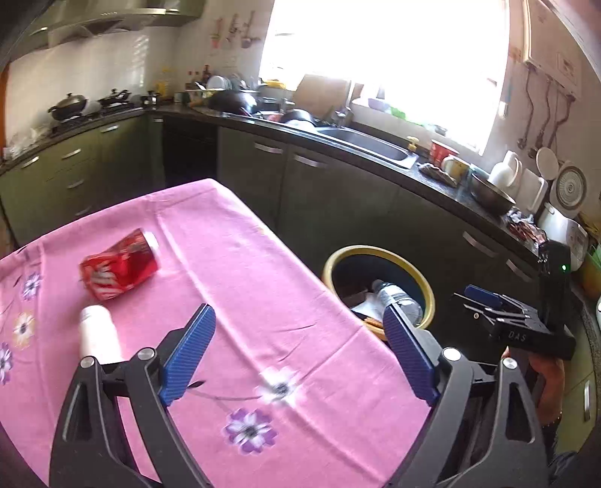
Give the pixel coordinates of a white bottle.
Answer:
(97, 334)

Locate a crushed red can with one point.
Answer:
(120, 264)

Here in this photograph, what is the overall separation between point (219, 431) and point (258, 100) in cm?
141.7

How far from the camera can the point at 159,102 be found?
1341mm

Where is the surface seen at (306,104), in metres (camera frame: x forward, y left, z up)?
(1.079, -0.041, 0.765)

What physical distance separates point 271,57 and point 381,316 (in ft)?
5.304

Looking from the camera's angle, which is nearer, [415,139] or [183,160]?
[415,139]

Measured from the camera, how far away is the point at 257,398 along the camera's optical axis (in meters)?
0.182

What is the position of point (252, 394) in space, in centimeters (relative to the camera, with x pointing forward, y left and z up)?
(18.4, 4.3, -14.1)

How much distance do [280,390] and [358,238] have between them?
2.050 feet

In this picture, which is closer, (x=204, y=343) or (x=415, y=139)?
(x=204, y=343)

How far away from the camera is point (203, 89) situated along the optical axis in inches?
43.30

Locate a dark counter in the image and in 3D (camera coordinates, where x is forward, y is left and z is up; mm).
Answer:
[443, 188], at (565, -421, 168)

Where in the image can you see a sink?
(369, 144)

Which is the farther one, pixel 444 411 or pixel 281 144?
pixel 281 144

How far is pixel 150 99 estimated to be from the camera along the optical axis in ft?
4.055

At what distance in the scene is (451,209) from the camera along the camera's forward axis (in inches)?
20.91

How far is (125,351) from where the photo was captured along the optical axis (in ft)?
0.582

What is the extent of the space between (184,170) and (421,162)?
121.4cm

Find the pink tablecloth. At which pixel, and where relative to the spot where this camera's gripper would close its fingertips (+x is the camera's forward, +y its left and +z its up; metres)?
[244,254], offset (0.203, 0.079, 0.022)

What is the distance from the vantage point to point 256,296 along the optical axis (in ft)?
0.916

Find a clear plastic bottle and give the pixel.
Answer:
(399,300)

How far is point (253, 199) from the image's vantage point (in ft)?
3.128
